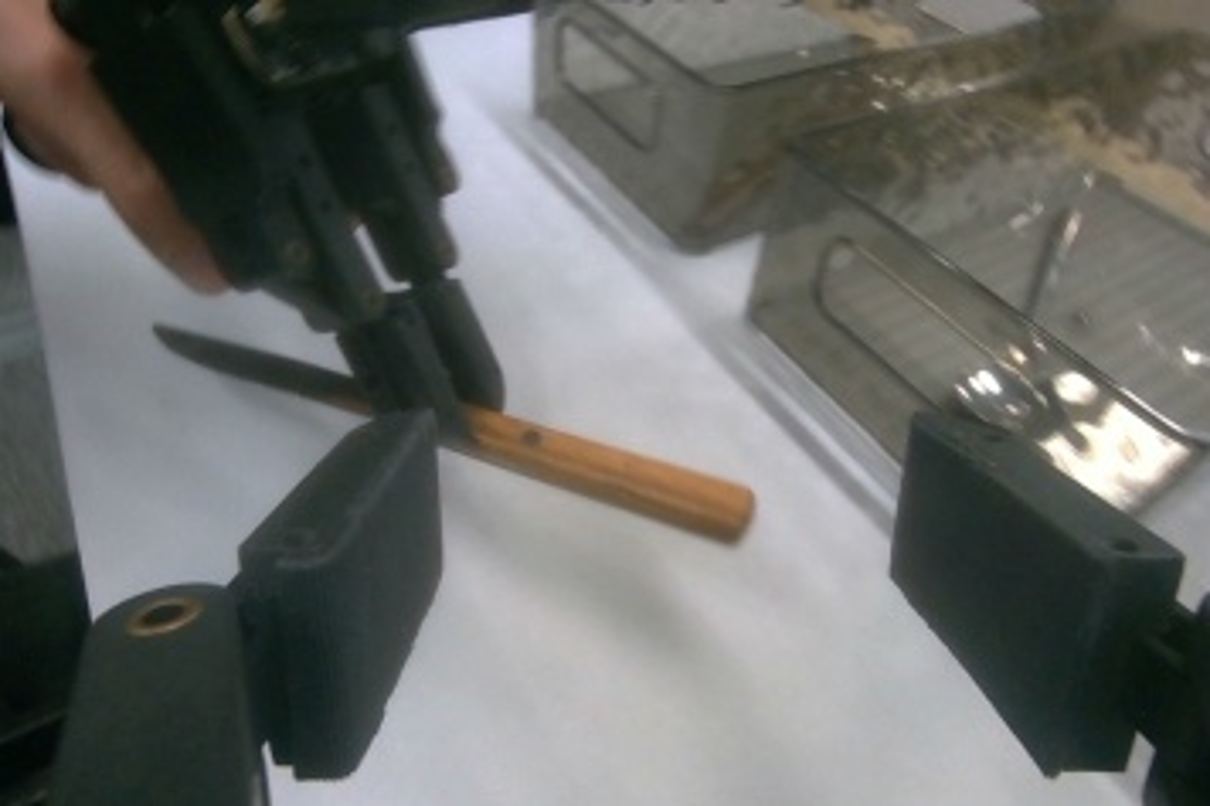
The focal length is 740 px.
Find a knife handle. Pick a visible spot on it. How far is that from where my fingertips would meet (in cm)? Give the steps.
Where the fingertips would meet: pixel (658, 465), depth ≈ 11.2 cm
Knife handle: pixel (620, 477), depth ≈ 19.4 cm
Ahead = object depth - fingertip depth = 19.4 - 11.2 = 8.2 cm
Right of the fingertips ≈ -0.3 cm
Down from the fingertips ≈ 0.9 cm
Straight-line distance = sqrt(ahead^2 + right^2 + down^2) = sqrt(8.2^2 + (-0.3)^2 + 0.9^2) = 8.3 cm
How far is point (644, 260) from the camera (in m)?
0.324
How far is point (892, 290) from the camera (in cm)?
22.9
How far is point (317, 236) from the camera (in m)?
0.163
